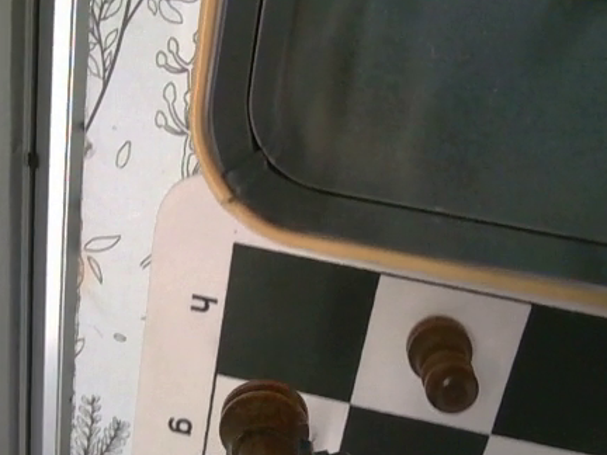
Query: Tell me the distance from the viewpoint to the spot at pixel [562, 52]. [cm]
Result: Roughly 13.5 cm.
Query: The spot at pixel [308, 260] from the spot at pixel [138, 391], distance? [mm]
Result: Roughly 61 mm.
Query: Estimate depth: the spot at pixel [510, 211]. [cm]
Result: Roughly 14.3 cm.
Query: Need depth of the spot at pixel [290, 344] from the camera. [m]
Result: Roughly 0.156 m.
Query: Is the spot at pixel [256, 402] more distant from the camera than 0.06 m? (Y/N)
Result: Y.
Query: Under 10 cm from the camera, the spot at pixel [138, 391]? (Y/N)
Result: N.
